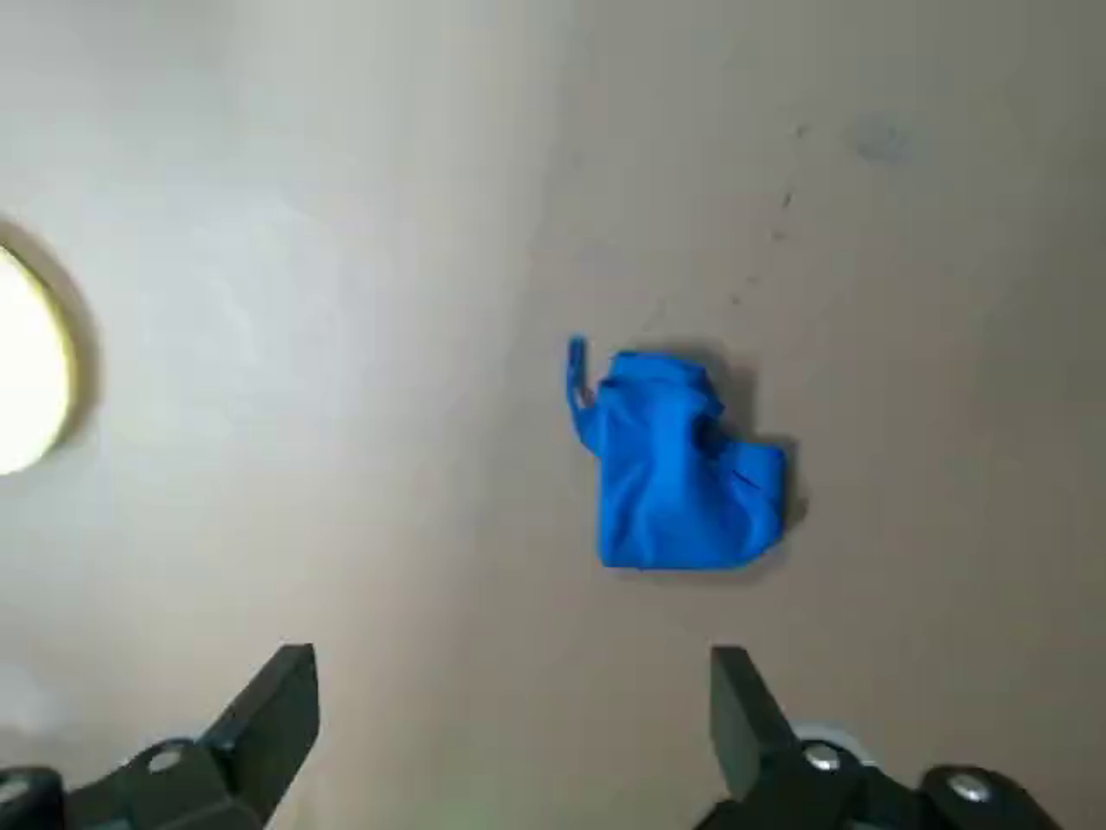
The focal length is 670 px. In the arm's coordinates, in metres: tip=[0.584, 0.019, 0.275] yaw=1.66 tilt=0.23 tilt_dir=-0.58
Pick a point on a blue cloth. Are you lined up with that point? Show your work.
Blue cloth: at (666, 476)
Where the gripper would land: (603, 385)
Gap right in the image ≈ 0.038 m
Gap up in the image ≈ -0.053 m
Image right, in the arm's axes = (cos(yaw), sin(yaw)) = (cos(1.66), sin(1.66)) = (-0.089, 0.996)
Image up, in the arm's axes = (-sin(yaw), cos(yaw)) = (-0.996, -0.089)
Move = gap right × image right + gap up × image up = 0.038 × (-0.089, 0.996) + (-0.053) × (-0.996, -0.089) = (0.049, 0.043) m
New position = tip + move = (0.584, 0.019) + (0.049, 0.043) = (0.633, 0.062) m
Length of the move = √(0.049² + 0.043²) = 0.065 m
Lined up (within 0.02 m)? 0.065 ≥ 0.02, so no
